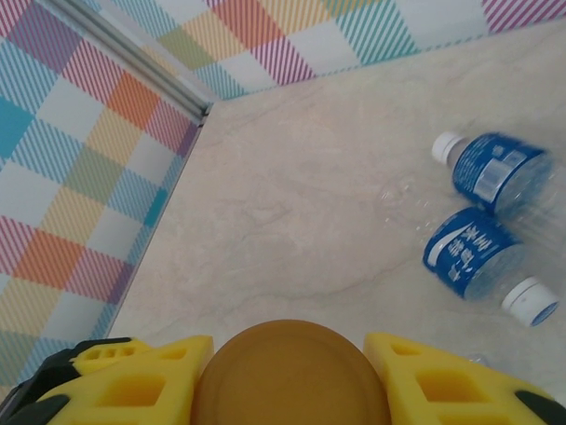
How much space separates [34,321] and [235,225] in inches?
16.28

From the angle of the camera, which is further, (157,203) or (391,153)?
(157,203)

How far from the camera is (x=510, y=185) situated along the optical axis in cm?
28.0

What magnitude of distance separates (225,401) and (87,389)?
1.02 inches

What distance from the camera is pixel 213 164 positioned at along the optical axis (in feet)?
2.213

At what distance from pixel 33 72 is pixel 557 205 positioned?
0.761 meters

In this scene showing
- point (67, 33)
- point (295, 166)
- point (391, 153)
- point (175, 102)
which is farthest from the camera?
point (175, 102)

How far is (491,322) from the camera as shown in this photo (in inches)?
11.68

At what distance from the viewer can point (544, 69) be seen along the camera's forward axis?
0.363m

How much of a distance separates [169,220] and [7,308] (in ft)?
0.987

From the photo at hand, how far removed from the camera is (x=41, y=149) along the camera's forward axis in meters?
0.631

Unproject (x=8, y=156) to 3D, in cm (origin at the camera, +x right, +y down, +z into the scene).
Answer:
(-45.3, -9.3, 59.9)

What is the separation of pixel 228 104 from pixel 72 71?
0.287 m

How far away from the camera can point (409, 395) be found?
0.204 feet

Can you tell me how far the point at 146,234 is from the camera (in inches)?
30.91

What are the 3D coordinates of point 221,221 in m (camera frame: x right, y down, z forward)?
(-0.099, 0.014, 0.584)

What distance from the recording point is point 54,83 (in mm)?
640

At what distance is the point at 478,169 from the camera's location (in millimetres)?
296

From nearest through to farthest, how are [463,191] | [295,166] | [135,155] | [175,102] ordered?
1. [463,191]
2. [295,166]
3. [135,155]
4. [175,102]

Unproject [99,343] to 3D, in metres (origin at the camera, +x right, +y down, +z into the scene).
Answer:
(-0.133, 0.094, 0.261)

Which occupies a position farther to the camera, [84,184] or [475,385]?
[84,184]

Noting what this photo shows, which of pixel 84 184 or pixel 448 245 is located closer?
pixel 448 245

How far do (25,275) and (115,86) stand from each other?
1.269ft
